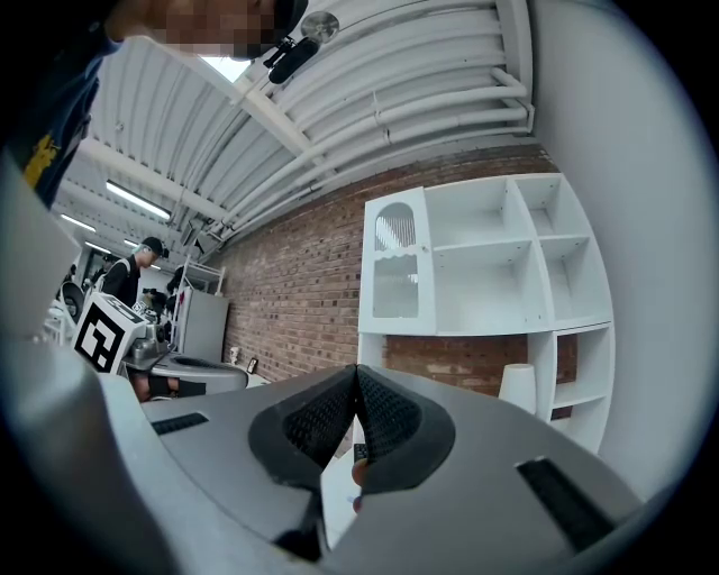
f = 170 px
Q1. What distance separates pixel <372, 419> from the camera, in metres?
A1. 0.087 metres

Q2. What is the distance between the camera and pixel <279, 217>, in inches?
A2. 74.4 inches

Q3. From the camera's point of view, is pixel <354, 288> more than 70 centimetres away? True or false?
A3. true

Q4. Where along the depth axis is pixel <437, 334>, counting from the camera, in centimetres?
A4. 53.3 centimetres

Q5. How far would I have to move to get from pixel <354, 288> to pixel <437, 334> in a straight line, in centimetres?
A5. 67.0 centimetres

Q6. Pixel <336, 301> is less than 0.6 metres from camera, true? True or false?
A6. false

